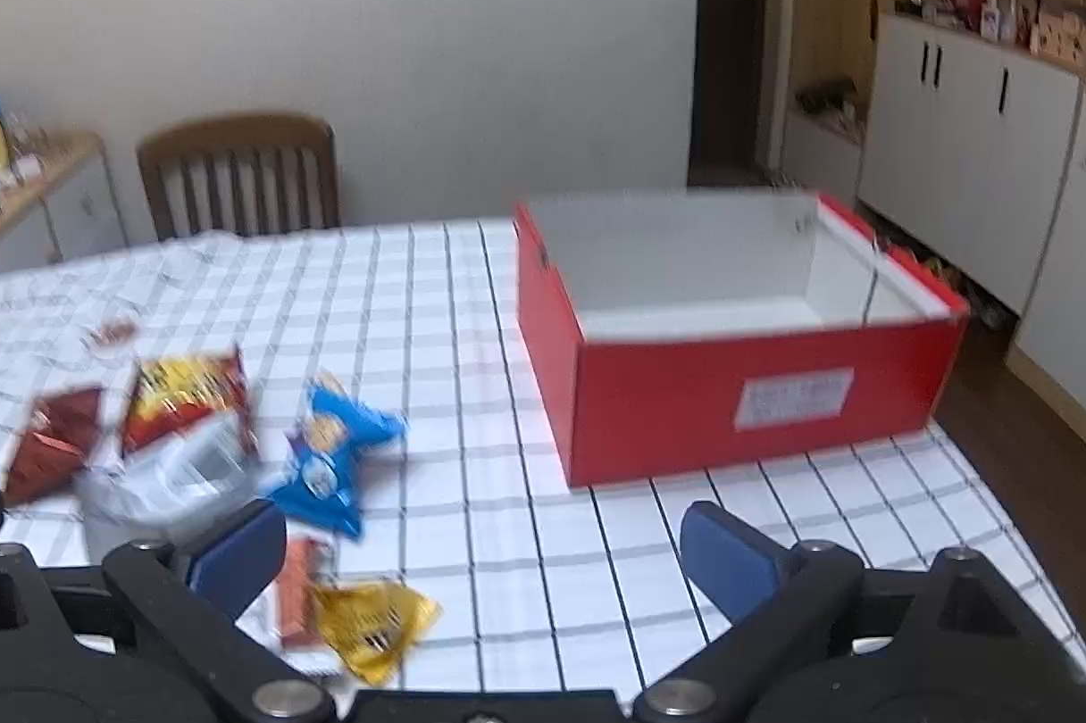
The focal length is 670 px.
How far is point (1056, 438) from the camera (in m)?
1.356
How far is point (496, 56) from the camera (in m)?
1.232
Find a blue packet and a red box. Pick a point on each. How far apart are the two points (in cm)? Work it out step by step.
Blue packet: at (320, 494), depth ≈ 36.1 cm
Red box: at (771, 369), depth ≈ 34.8 cm
Gap across the image ≈ 26.2 cm
Depth gap = 36.1 - 34.8 = 1.3 cm
Total distance = sqrt(gap across the image^2 + depth gap^2) = sqrt(26.2^2 + 1.3^2) = 26.2 cm
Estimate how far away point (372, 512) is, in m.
0.377
